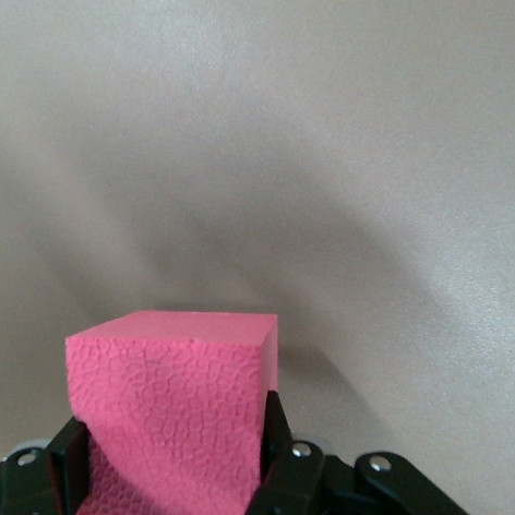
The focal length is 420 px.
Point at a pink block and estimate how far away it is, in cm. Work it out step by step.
Location: (168, 386)
Edges: (73, 412), (263, 412)
Span in the image = 263 - 73 = 190 px
Physical span: about 5.9 cm
Distance = focal length * physical span / span in the image = 420 * 5.9 / 190 = 13.0 cm
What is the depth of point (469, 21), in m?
0.177
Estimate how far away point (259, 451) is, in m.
0.119
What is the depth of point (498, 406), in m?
0.174
